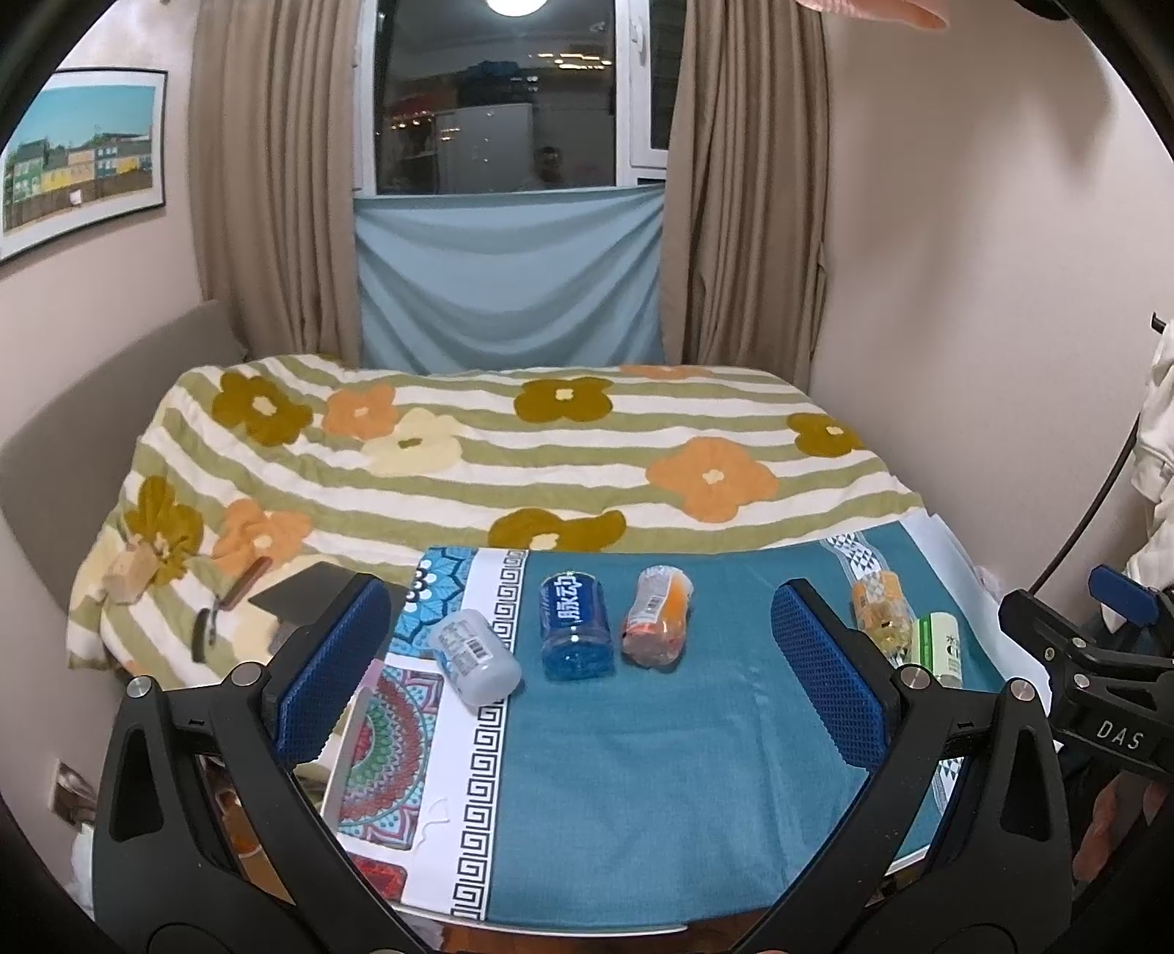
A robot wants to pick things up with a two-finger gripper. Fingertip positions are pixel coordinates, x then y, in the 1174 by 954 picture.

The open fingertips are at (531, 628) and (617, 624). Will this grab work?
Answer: Yes

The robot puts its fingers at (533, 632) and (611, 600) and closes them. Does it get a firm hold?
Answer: Yes

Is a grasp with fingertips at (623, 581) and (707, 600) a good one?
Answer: Yes

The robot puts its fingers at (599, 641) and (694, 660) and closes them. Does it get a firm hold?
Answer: No

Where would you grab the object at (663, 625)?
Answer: [[620, 611], [694, 625]]

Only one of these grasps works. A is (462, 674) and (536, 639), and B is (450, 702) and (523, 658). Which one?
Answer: B

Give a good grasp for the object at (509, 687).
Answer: [[435, 682], [510, 641]]

